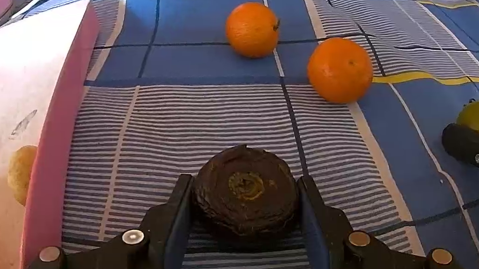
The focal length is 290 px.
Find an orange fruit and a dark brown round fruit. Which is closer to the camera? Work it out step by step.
Orange fruit: at (339, 68), depth ≈ 15.1 cm
Dark brown round fruit: at (246, 192), depth ≈ 10.3 cm
Depths: 10.3 < 15.1
Answer: dark brown round fruit
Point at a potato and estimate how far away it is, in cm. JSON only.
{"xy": [20, 163], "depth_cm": 9.6}
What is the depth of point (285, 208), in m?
0.100
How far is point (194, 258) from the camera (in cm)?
9.9
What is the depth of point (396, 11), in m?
0.273
